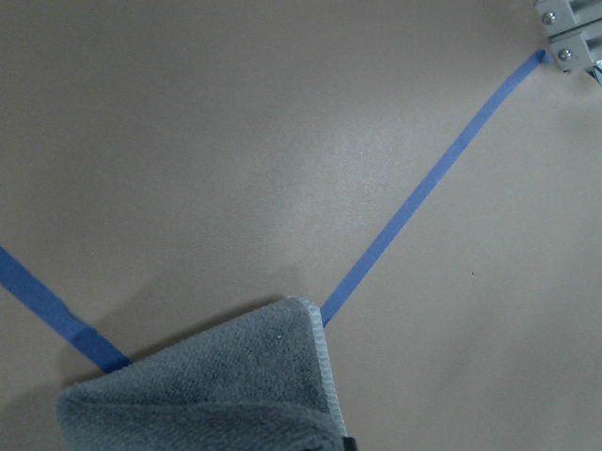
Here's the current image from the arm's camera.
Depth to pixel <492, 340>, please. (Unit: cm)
Looks like 31.6 cm.
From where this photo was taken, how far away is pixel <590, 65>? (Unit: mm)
Estimated at 336 mm.
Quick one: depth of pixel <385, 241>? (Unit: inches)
The camera is 10.5 in from pixel <385, 241>.
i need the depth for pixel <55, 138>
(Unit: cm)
Its depth is about 18.0 cm.
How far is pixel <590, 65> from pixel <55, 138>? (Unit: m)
Just about 0.372 m.
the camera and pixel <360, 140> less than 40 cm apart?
yes
